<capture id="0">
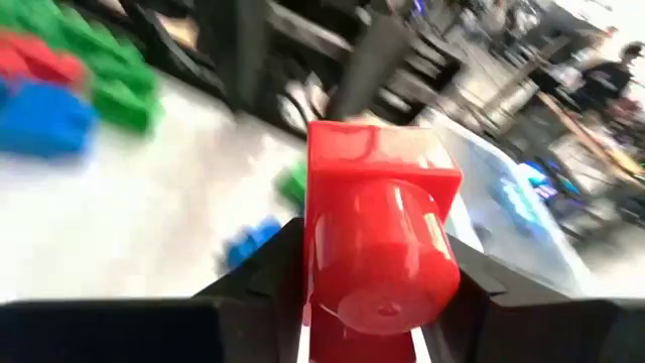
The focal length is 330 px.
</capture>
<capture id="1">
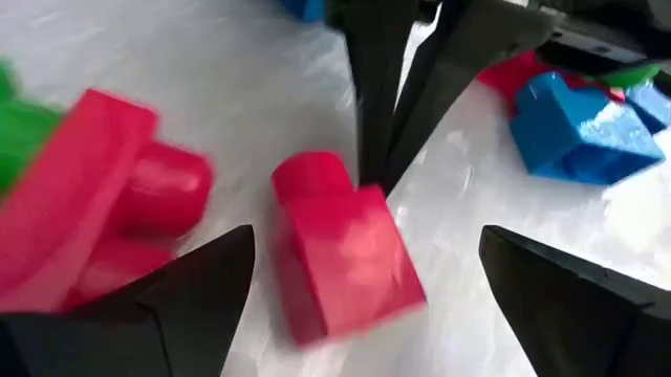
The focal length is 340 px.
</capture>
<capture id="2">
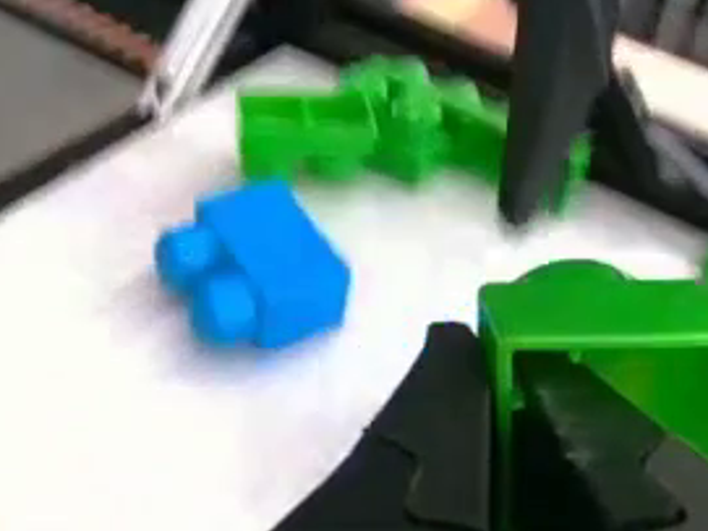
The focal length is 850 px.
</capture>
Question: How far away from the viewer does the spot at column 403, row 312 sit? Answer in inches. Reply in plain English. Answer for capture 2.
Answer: Estimated at 14.3 inches.

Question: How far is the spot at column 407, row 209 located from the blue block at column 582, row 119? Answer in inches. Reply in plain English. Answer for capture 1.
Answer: Somewhere around 4.3 inches.

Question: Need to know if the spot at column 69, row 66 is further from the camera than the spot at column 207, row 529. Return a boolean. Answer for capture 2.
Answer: true

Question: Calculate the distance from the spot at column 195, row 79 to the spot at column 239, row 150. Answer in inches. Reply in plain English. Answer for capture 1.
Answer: The distance is about 1.6 inches.

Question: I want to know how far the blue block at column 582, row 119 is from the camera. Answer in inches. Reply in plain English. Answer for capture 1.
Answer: I'd say 6.8 inches.

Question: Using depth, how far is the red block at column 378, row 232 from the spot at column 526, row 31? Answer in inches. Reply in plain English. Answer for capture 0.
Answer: Estimated: 176.4 inches.

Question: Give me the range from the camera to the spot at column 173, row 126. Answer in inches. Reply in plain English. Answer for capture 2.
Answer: Depth: 17.5 inches.

